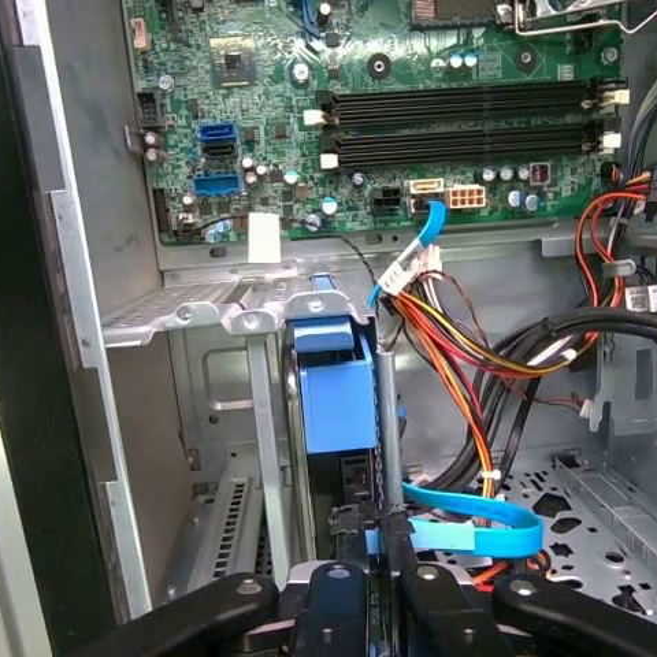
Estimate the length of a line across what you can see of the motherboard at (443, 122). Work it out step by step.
Physical size: about 24.1 cm
Edges: (138, 122), (616, 122)
Size in pixels = 616 - 138 = 478 px
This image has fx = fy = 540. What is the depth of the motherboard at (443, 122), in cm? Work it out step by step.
Depth = focal length * physical size / size in pixels = 540 * 24.1 / 478 = 27.2 cm
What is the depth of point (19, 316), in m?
0.131
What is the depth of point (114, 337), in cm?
15.5
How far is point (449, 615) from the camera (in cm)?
9.6
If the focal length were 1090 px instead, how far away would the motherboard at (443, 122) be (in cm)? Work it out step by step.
Depth = focal length * physical size / size in pixels = 1090 * 24.1 / 478 = 55.0 cm
